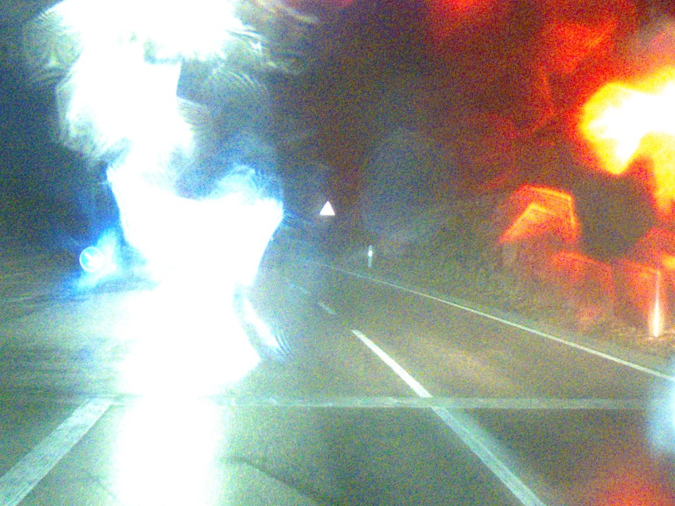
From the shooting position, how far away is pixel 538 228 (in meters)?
20.0

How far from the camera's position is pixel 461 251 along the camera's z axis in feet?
83.8

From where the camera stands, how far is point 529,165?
1255 inches

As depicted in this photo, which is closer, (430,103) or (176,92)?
(176,92)

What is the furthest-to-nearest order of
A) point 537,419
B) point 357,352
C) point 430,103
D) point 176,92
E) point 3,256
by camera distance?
point 430,103 → point 176,92 → point 3,256 → point 357,352 → point 537,419

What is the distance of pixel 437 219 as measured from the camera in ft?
93.6

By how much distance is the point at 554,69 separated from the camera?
30679mm

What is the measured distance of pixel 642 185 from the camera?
14861 millimetres

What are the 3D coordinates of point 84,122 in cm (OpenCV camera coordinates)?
(-666, -327, 2327)

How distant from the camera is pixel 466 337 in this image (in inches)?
557

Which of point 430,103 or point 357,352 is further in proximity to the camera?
point 430,103

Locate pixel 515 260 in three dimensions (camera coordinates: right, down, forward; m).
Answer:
(4.13, 0.15, 20.98)

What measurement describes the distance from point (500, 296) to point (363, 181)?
38.6 m

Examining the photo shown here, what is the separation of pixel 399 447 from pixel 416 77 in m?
43.6

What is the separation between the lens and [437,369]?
10597mm

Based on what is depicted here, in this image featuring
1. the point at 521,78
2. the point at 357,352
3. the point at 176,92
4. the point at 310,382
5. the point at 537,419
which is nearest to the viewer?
the point at 537,419

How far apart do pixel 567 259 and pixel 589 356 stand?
5.58 meters

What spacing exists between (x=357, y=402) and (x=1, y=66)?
61.0ft

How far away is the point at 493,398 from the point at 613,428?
4.75 feet

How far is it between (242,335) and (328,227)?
3685cm

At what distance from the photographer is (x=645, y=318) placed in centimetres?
1405

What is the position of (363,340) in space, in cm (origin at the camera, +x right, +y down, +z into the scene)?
(38, 122, 1317)

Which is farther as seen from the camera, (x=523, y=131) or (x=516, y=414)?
(x=523, y=131)
